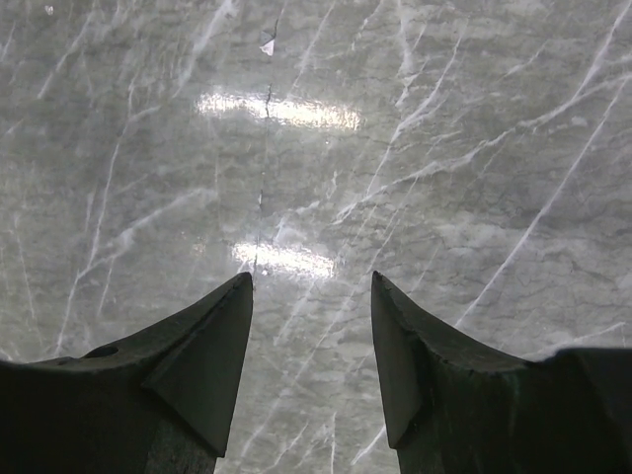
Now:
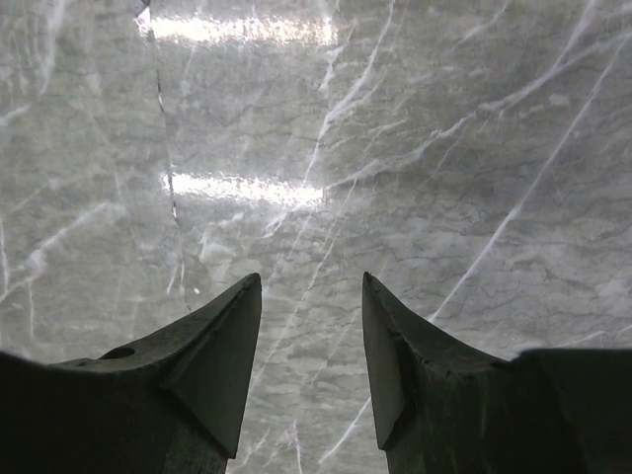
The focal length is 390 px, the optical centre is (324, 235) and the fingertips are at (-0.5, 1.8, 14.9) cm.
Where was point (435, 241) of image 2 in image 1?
[479, 232]
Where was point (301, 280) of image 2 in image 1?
[361, 265]
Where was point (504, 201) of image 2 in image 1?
[537, 200]
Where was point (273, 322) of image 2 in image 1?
[329, 305]
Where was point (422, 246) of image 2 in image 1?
[467, 236]
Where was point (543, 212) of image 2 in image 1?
[569, 211]
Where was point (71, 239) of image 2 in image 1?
[162, 220]
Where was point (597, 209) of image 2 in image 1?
[613, 210]
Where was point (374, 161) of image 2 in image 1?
[433, 162]
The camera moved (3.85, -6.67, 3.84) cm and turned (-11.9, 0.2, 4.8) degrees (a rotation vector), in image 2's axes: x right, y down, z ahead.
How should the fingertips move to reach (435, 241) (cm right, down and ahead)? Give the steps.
Same point in image 1: (479, 232)
Lens distortion: small
With the camera's turn undone = (479, 232) rotated by (11.9, -0.2, -4.8) degrees = (477, 136)
Disparity in y = 136 - 241 = -105 px
Pixels from centre = 136 - 235 = -99 px
Depth = (focal length * move down - pixels from centre * move ahead) / disparity = (390 * (-6.67) - (-99) * 3.84) / (-105) = (-2601.3 - (-380.16)) / (-105) = -2221.14 / (-105) = 21.2 cm
Right of the camera = (x - centre x) * depth / focal length = (435 - 324) * 21.2 / 390 = 6.0 cm
Down from the camera = (y - centre y) * depth / focal length = (241 - 235) * 21.2 / 390 = 0.3 cm
Offset = (right, down, depth) - fingertips = (6.0, 0.3, 21.2) - (-0.5, 1.8, 14.9) = (6.5, -1.5, 6.3) cm
If I closed now, would that point be between the fingertips? no
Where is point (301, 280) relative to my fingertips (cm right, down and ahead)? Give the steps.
Same point in image 1: (361, 265)
Lens distortion: small
With the camera's turn undone = (361, 265) rotated by (11.9, -0.2, -4.8) degrees = (359, 181)
Disparity in y = 181 - 280 = -99 px
Pixels from centre = 181 - 235 = -54 px
Depth = (focal length * move down - pixels from centre * move ahead) / disparity = (390 * (-6.67) - (-54) * 3.84) / (-99) = (-2601.3 - (-207.36)) / (-99) = -2393.94 / (-99) = 24.2 cm
Right of the camera = (x - centre x) * depth / focal length = (301 - 324) * 24.2 / 390 = -1.4 cm
Down from the camera = (y - centre y) * depth / focal length = (280 - 235) * 24.2 / 390 = 2.8 cm
Offset = (right, down, depth) - fingertips = (-1.4, 2.8, 24.2) - (-0.5, 1.8, 14.9) = (-0.9, 1.0, 9.3) cm
If I closed now, would that point be between the fingertips? no
